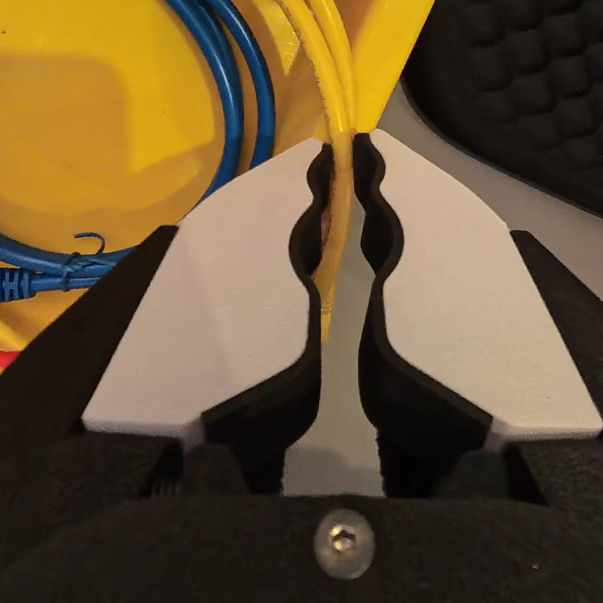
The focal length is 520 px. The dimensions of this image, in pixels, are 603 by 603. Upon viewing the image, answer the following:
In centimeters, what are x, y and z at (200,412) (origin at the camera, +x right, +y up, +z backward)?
(-1.2, -1.2, -7.1)

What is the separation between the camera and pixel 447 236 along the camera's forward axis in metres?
0.09

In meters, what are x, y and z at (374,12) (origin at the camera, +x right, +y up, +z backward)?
(0.020, 0.078, -0.125)

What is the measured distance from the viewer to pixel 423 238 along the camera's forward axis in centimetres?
9.1

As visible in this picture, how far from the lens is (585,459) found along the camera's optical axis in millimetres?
64

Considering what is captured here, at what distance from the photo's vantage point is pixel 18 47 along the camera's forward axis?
0.16 meters

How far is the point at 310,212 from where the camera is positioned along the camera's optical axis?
0.10 meters

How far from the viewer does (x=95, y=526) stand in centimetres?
5.9

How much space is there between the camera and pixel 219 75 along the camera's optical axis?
6.18 inches

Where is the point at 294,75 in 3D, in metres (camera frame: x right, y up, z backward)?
(-0.002, 0.078, -0.167)

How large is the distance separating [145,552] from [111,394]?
0.02 m

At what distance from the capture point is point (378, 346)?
3.00 inches

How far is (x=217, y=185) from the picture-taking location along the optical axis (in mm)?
174
